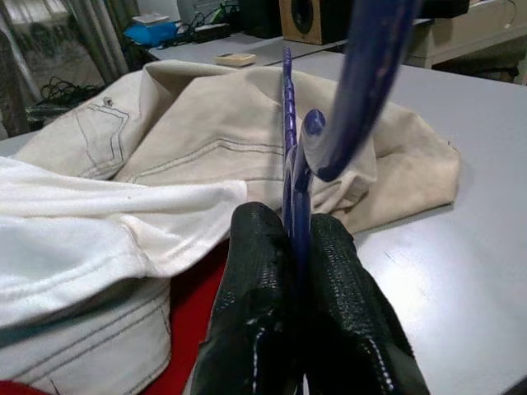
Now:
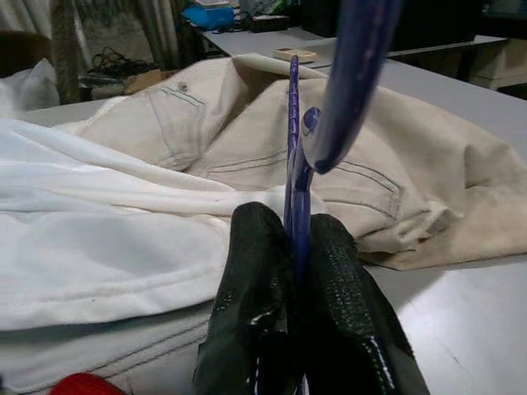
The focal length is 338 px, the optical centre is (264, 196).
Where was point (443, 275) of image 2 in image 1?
[369, 238]
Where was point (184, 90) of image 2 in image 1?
[110, 105]
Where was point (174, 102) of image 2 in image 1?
[100, 117]
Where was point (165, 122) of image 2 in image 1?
[89, 136]
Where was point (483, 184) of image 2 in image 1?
[399, 151]
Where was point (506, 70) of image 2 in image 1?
[436, 48]
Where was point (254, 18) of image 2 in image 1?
[196, 29]
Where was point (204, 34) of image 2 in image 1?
[149, 51]
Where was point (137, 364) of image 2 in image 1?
[58, 363]
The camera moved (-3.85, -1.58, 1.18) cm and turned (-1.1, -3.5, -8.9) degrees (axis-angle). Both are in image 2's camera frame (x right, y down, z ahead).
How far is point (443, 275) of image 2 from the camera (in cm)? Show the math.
In image 1: (369, 238)
Lens distortion: small
Corrected for the turn = (369, 238) rotated by (1.1, 3.5, 8.9) degrees = (384, 250)
Disparity in x = 384 - 443 = -59 px
Pixels from centre = 384 - 264 = 120 px
Depth = (focal length * move right - pixels from centre * move ahead) / disparity = (338 * (-3.85) - 120 * 1.18) / (-59) = (-1301.3 - 141.6) / (-59) = -1442.9 / (-59) = 24.5 cm
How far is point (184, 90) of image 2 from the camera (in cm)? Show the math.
In image 1: (110, 105)
Lens distortion: small
Corrected for the turn = (110, 105) rotated by (1.1, 3.5, 8.9) degrees = (149, 80)
Disparity in x = 149 - 184 = -35 px
Pixels from centre = 149 - 264 = -115 px
Depth = (focal length * move right - pixels from centre * move ahead) / disparity = (338 * (-3.85) - (-115) * 1.18) / (-35) = (-1301.3 - (-135.7)) / (-35) = -1165.6 / (-35) = 33.3 cm
